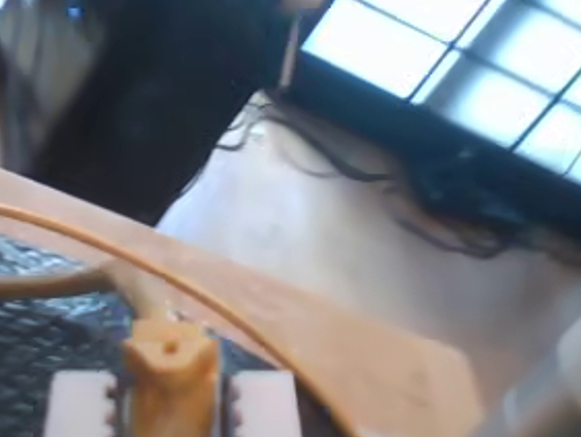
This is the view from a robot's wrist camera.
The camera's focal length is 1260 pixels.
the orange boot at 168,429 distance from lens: 0.12 m
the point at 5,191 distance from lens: 0.67 m
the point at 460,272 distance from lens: 2.45 m
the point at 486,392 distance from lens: 2.21 m
